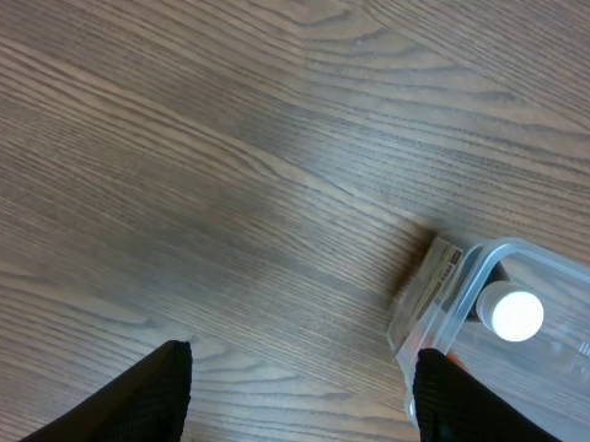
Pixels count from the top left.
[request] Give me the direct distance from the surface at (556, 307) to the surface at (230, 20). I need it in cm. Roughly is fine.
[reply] 36 centimetres
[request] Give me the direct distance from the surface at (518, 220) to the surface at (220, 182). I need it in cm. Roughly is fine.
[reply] 25 centimetres
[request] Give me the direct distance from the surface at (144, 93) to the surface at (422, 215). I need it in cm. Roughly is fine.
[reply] 23 centimetres
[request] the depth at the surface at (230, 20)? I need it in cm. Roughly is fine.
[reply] 29 centimetres
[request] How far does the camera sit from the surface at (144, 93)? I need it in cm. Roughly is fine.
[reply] 30 centimetres
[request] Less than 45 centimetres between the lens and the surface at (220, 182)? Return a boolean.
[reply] True
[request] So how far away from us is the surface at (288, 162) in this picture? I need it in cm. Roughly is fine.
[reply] 31 centimetres
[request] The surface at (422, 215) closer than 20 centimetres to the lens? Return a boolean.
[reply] False
